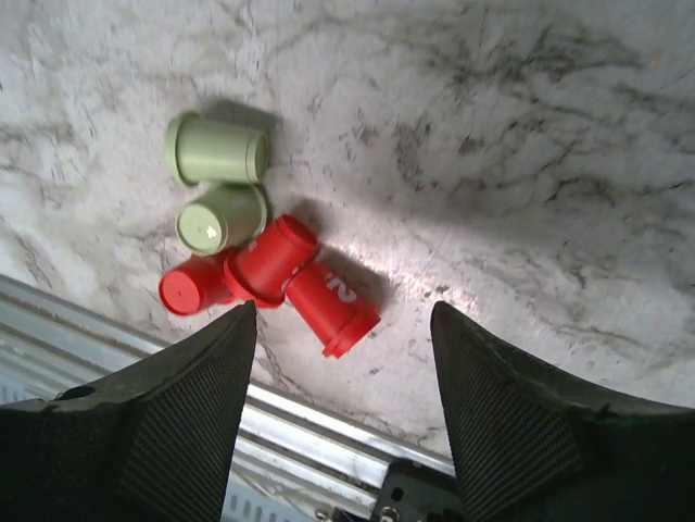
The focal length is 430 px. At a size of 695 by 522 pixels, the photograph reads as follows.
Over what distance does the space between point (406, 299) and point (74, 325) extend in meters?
0.24

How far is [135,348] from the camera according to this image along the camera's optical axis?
291mm

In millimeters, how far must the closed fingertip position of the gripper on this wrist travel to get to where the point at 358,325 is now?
51

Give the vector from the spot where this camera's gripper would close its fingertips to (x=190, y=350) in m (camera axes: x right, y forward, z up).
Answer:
(-0.031, -0.050, -0.002)

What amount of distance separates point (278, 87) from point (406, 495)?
236 millimetres

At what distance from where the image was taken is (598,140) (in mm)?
173

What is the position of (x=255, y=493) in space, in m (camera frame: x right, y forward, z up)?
(-0.066, 0.297, -0.161)

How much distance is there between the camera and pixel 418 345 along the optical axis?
22.7cm

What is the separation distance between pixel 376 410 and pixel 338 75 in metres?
0.18

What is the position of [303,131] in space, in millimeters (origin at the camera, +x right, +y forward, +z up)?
(-23, 208, 65)

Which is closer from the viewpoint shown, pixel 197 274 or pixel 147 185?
pixel 197 274

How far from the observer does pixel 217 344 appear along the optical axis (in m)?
0.11

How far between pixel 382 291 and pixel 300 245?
52mm

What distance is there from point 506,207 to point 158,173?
18.7cm

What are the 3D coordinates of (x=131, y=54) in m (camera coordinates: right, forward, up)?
(-0.114, 0.222, 0.109)

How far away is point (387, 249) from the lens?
0.707 feet

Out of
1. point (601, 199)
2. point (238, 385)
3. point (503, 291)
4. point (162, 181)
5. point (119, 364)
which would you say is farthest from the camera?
point (119, 364)

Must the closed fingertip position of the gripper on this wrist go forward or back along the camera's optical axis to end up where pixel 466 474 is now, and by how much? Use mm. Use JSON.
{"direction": "back", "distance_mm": 43}

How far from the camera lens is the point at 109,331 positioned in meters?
0.29

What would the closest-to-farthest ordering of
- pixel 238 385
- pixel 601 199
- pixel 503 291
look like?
1. pixel 238 385
2. pixel 601 199
3. pixel 503 291

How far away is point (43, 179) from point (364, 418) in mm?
249

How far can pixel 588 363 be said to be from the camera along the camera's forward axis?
0.670 feet

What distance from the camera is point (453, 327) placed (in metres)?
0.12

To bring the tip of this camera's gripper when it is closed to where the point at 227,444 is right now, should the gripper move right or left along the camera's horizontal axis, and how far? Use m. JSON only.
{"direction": "left", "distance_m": 0.027}

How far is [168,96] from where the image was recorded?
223 mm

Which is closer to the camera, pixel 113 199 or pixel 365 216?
pixel 365 216

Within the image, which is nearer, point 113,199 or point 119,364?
point 113,199
